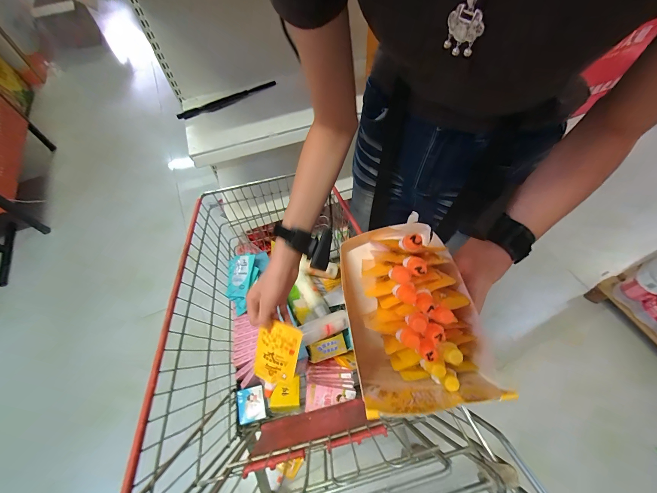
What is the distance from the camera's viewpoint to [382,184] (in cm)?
53.4

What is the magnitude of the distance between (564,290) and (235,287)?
146.5 centimetres

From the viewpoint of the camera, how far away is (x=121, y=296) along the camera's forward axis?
1.703m

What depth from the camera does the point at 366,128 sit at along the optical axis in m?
0.498

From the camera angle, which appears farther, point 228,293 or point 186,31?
point 186,31

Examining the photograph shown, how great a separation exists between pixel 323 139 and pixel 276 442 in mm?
530

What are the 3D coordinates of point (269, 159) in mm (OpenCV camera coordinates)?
(-274, -403, 1301)

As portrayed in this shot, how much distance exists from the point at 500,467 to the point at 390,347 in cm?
18.1

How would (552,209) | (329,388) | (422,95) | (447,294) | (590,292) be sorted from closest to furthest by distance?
(447,294) → (552,209) → (422,95) → (329,388) → (590,292)

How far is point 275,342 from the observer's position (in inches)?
17.99

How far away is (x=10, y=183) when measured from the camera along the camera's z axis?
1.639 metres

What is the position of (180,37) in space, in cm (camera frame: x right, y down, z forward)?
(-43.1, -60.8, 82.1)

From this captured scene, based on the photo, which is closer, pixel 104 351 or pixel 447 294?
pixel 447 294

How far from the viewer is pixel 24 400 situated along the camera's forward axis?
1.302 meters

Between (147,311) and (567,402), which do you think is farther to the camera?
(147,311)

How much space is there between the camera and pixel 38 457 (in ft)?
4.385

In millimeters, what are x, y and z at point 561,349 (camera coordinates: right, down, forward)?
(949, 422, 1153)

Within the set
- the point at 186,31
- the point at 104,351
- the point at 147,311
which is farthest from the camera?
the point at 147,311

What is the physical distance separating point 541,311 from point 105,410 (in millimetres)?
2316

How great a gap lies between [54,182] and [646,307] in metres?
3.274

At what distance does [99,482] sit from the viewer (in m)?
1.475

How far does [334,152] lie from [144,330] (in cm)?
194.7

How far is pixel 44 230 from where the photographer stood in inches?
67.70
